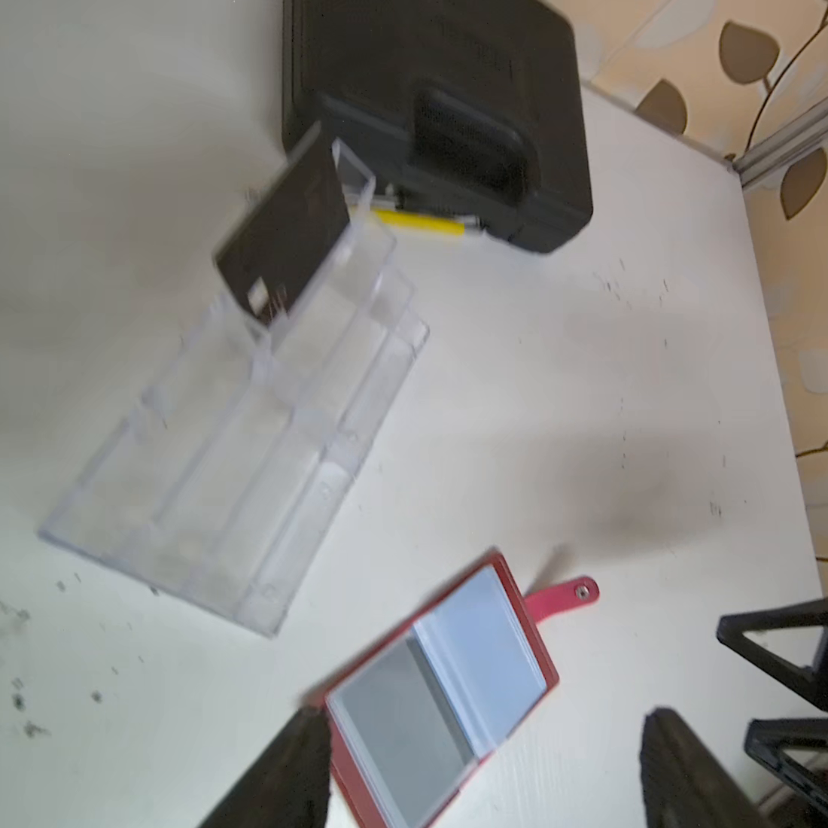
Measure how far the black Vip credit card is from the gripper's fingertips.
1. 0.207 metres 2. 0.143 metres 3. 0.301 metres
1
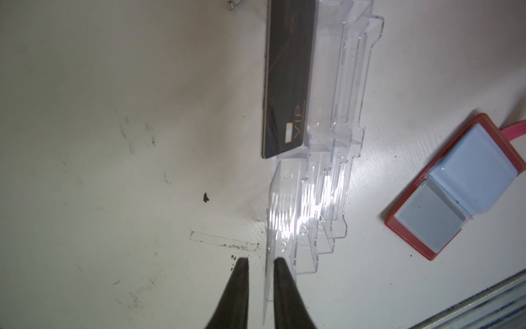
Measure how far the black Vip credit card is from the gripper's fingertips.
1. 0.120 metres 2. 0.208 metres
1
